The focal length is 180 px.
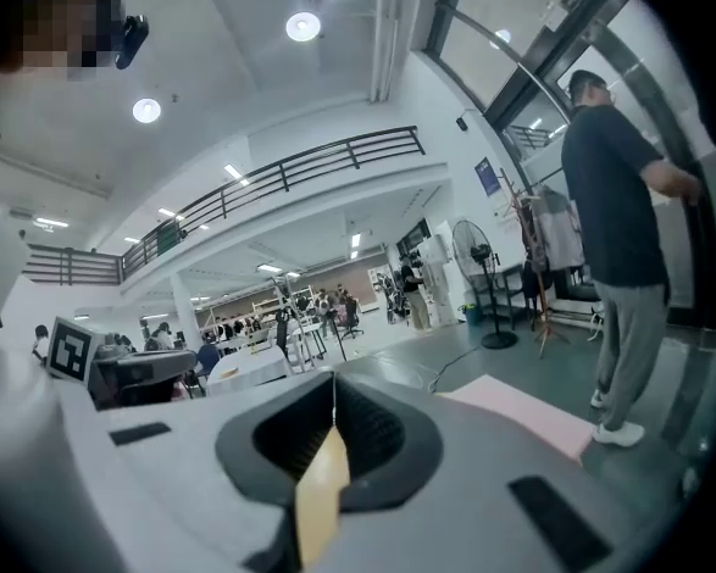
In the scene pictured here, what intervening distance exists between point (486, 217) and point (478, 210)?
171 millimetres

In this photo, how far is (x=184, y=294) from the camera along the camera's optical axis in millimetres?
2583

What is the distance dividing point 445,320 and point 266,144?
4970 millimetres

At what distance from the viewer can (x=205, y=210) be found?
8.755ft

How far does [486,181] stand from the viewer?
6.693 feet

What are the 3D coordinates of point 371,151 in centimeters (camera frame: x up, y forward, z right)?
(238.3, 283.6, 28.8)

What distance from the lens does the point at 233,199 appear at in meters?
2.684

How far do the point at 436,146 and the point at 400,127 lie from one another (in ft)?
2.783

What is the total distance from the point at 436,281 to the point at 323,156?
2.976 meters

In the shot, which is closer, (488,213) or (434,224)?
(488,213)

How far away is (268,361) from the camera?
4.205 ft

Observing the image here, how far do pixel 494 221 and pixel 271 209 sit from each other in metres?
3.230

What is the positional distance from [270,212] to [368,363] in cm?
277.7

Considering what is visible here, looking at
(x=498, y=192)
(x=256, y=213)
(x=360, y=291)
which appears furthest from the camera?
(x=360, y=291)

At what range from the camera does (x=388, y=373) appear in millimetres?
2123

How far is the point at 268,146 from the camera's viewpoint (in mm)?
2787

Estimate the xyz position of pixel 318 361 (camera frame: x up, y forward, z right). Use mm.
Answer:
(-1589, 3653, -800)

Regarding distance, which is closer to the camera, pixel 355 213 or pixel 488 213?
pixel 488 213

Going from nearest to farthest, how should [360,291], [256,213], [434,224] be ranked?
[256,213]
[434,224]
[360,291]

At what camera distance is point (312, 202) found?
8.539 ft

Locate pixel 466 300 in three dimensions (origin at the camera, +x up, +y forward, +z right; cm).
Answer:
(-21.8, 268.8, 169.1)

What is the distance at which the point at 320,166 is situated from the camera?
2.783 meters

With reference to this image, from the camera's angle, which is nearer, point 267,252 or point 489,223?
point 489,223
